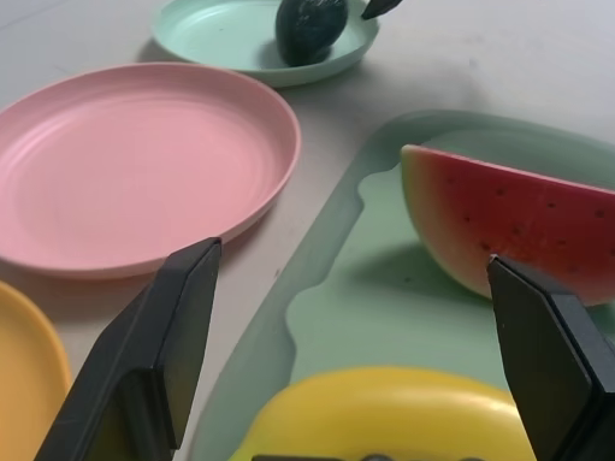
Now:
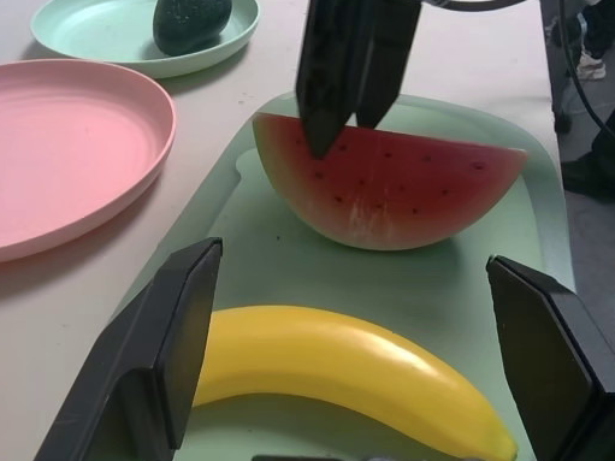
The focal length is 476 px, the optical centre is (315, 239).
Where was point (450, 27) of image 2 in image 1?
[583, 48]
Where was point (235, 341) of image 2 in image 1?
[381, 406]
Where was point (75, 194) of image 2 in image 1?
[193, 207]
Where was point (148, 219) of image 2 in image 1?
[266, 241]
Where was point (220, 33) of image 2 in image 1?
[336, 42]
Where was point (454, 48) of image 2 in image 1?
[588, 73]
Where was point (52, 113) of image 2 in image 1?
[171, 119]
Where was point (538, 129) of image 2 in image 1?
out of view
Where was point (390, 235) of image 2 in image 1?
hidden
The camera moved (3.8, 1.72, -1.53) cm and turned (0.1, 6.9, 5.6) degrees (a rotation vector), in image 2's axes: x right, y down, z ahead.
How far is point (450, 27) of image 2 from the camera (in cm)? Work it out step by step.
Same point in image 1: (583, 48)
Lens distortion: small
Without the rotation = (583, 48) rotated by (-0.1, -6.9, -5.6) degrees = (494, 38)
Parallax in x = 494 − 450 = 44 px
Pixels from centre = 494 − 315 = 179 px
Depth = (focal length × move right − pixels from centre × move ahead) ÷ parallax = (476 × 3.8 − 179 × (-1.53)) ÷ 44 = (1808.8 − (-273.87)) ÷ 44 = 2082.67 ÷ 44 = 47.3 cm
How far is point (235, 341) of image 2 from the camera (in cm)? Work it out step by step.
Same point in image 1: (381, 406)
Lens distortion: small
Without the rotation = (381, 406) rotated by (-0.1, -6.9, -5.6) degrees = (339, 401)
Parallax in x = 339 − 235 = 104 px
Pixels from centre = 339 − 315 = 24 px
Depth = (focal length × move right − pixels from centre × move ahead) ÷ parallax = (476 × 3.8 − 24 × (-1.53)) ÷ 104 = (1808.8 − (-36.72)) ÷ 104 = 1845.52 ÷ 104 = 17.7 cm
